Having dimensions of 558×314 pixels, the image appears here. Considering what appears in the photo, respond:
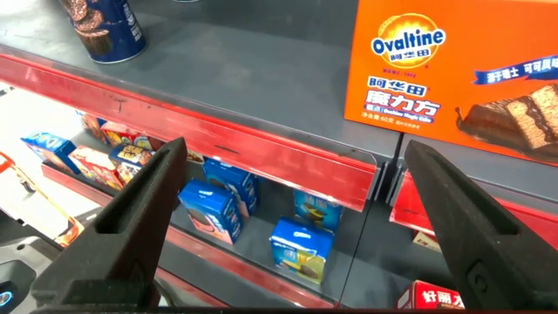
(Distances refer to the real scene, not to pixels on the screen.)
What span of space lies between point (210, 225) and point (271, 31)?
39.7 centimetres

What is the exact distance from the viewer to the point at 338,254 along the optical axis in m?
0.581

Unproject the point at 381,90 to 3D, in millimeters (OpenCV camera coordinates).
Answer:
(76, -48, 209)

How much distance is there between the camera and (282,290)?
1.834 feet

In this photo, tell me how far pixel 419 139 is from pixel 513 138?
0.187 ft

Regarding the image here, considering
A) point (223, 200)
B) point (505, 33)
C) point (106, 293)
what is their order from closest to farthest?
point (106, 293)
point (505, 33)
point (223, 200)

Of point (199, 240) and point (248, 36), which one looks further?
point (199, 240)

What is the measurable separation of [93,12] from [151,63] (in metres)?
0.069

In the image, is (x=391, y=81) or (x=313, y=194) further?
(x=313, y=194)

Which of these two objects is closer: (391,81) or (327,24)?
(391,81)

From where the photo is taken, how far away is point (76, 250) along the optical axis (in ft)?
0.233

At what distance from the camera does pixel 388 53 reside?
18.8 centimetres

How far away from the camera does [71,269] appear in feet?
0.218

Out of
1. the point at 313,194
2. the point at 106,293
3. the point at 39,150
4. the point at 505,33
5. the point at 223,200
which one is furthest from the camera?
the point at 39,150

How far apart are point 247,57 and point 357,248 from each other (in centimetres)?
44.7

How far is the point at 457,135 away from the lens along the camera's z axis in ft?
0.681

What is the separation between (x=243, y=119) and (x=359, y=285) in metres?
0.440

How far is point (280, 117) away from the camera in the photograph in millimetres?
250

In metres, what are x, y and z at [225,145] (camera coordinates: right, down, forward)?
(-0.048, -0.010, 0.264)

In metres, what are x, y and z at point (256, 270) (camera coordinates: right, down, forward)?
(-0.041, 0.229, 0.569)

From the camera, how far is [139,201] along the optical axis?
3.49 inches

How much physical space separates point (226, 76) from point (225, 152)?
8.4 centimetres

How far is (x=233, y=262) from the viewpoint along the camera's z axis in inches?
23.20
